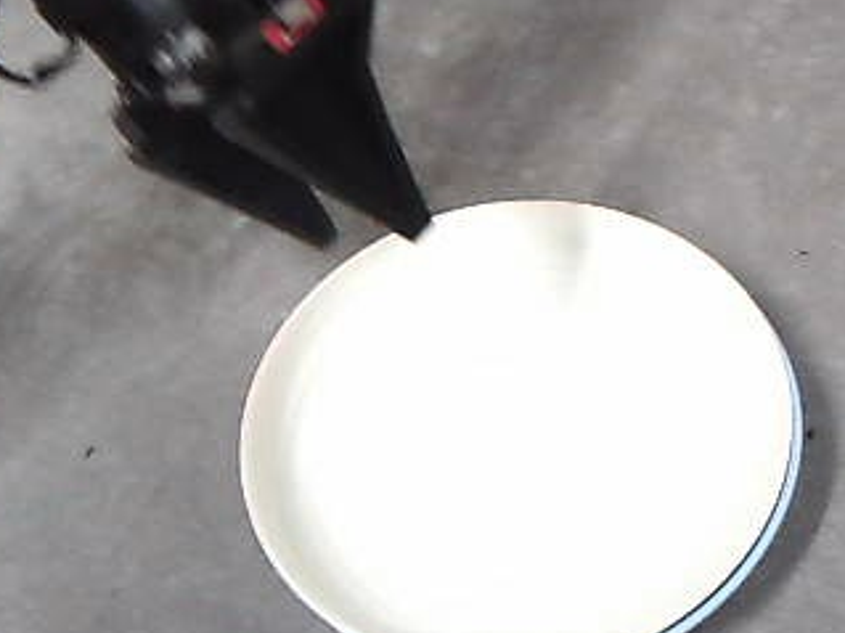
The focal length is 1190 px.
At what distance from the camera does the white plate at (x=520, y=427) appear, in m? 0.469 m
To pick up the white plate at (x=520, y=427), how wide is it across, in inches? 7.8 in
